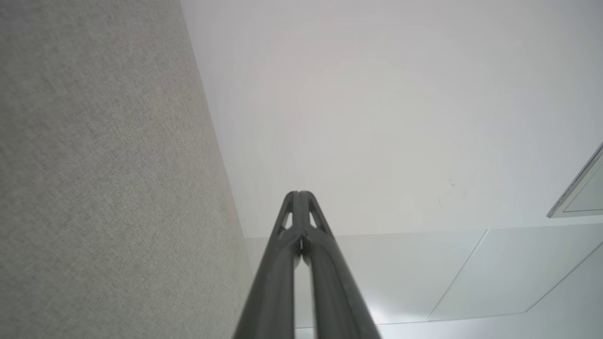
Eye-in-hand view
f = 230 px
**How far off is the bench cloth at 94,164 from point 112,116, in millimeters?**
41

**Estimate the camera's range to the pale wall at 377,94. (Unit: millimeters)**
499

**How do point 112,116 and point 512,22 compare, which is closer to the camera?**
point 112,116

